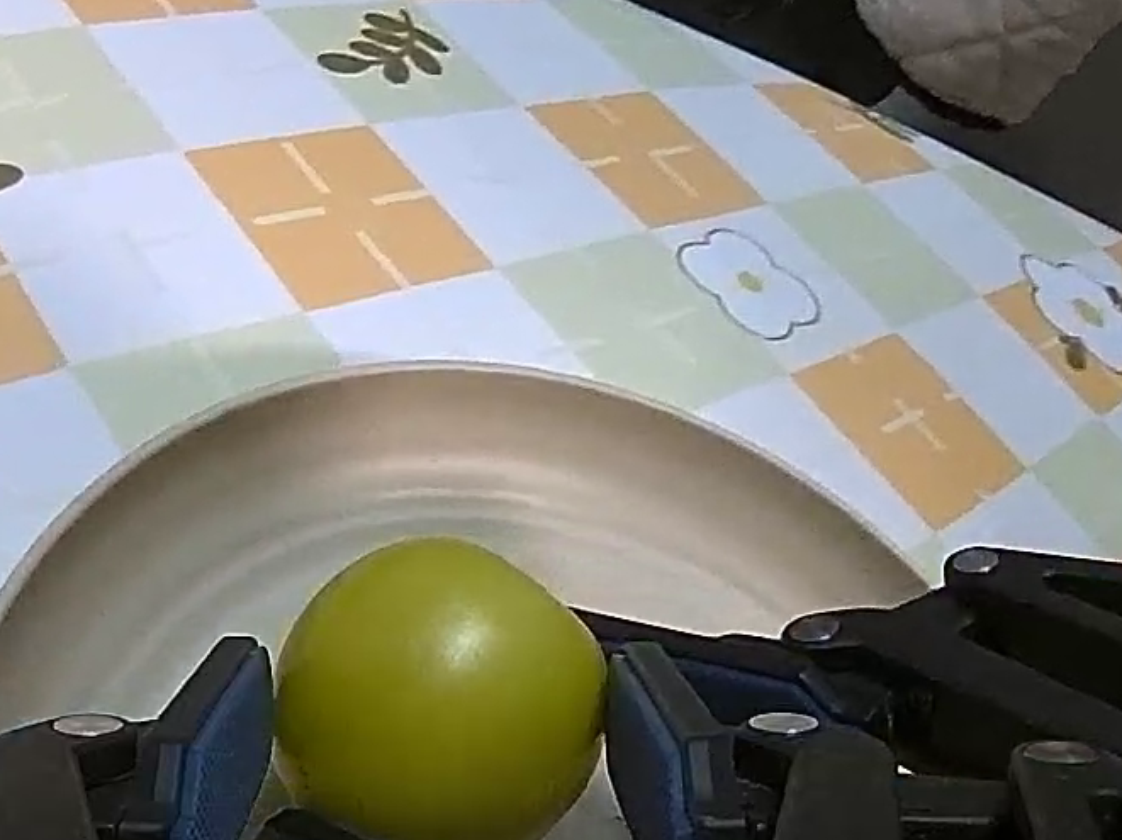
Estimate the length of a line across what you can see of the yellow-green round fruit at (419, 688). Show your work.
True size ≈ 4.1 cm
Edge pixels: (293, 625), (589, 773)
Size in the image = √((589 − 293)² + (773 − 625)²) = 331 px
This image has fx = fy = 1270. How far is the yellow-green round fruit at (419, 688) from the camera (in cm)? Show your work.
Distance from the camera = focal length × true size / size in the image = 1270 × 4.1 / 331 = 15.7 cm
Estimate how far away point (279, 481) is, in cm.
21.2
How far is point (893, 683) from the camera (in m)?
0.16
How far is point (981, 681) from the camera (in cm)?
14.6
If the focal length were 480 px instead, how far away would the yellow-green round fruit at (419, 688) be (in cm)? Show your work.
Distance from the camera = focal length × true size / size in the image = 480 × 4.1 / 331 = 5.9 cm
